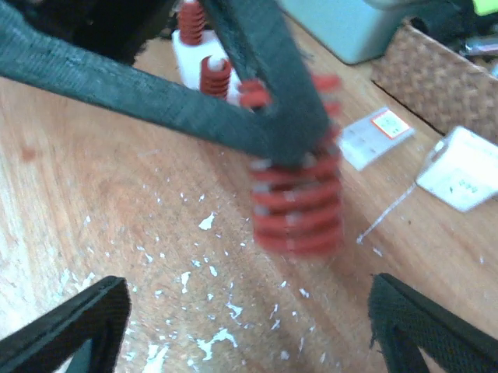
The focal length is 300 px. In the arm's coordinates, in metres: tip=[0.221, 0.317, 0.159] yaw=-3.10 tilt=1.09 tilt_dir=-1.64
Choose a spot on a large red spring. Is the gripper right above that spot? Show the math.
Large red spring: pixel (298, 202)
Where the gripper would land: (210, 345)
Offset right in the picture: about 0.007 m
Offset up in the picture: about 0.013 m
Picture right, in the arm's axes = (cos(yaw), sin(yaw)) = (cos(-3.10), sin(-3.10)) = (-0.999, -0.042)
Picture up, in the arm's axes = (-sin(yaw), cos(yaw)) = (0.042, -0.999)
Move = offset right * picture right + offset up * picture up = 0.007 * (-0.999, -0.042) + 0.013 * (0.042, -0.999) = (-0.006, -0.013) m
Target = tip + move = (0.221, 0.317) + (-0.006, -0.013) = (0.215, 0.304) m
Distance to move = sqrt((-0.006)^2 + (-0.013)^2) = 0.014 m
Lined up (within 0.02 m)? 0.014 < 0.02, so yes
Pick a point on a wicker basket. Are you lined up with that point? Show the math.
Wicker basket: pixel (447, 89)
Where the gripper would land: (210, 345)
Offset right in the picture: about 0.248 m
Offset up in the picture: about 0.266 m
Picture right, in the arm's axes = (cos(yaw), sin(yaw)) = (cos(-3.10), sin(-3.10)) = (-0.999, -0.042)
Picture up, in the arm's axes = (-sin(yaw), cos(yaw)) = (0.042, -0.999)
Move = offset right * picture right + offset up * picture up = 0.248 * (-0.999, -0.042) + 0.266 * (0.042, -0.999) = (-0.237, -0.276) m
Target = tip + move = (0.221, 0.317) + (-0.237, -0.276) = (-0.016, 0.041) m
Distance to move = sqrt((-0.237)^2 + (-0.276)^2) = 0.364 m
Lined up (within 0.02 m)? 0.364 >= 0.02, so no
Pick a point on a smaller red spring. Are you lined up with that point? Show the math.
Smaller red spring: pixel (215, 78)
Where the gripper would land: (210, 345)
Offset right in the picture: about -0.018 m
Offset up in the picture: about 0.213 m
Picture right, in the arm's axes = (cos(yaw), sin(yaw)) = (cos(-3.10), sin(-3.10)) = (-0.999, -0.042)
Picture up, in the arm's axes = (-sin(yaw), cos(yaw)) = (0.042, -0.999)
Move = offset right * picture right + offset up * picture up = -0.018 * (-0.999, -0.042) + 0.213 * (0.042, -0.999) = (0.027, -0.212) m
Target = tip + move = (0.221, 0.317) + (0.027, -0.212) = (0.248, 0.105) m
Distance to move = sqrt(0.027^2 + (-0.212)^2) = 0.214 m
Lined up (within 0.02 m)? 0.214 >= 0.02, so no
